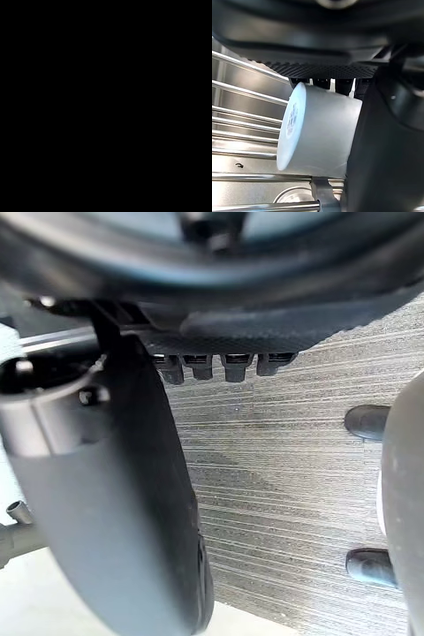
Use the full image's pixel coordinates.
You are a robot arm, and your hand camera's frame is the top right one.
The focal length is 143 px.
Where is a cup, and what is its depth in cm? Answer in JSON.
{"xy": [315, 134], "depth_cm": 8.4}
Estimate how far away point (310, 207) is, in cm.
11.4
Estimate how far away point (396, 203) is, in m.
0.060
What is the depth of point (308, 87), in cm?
9.6
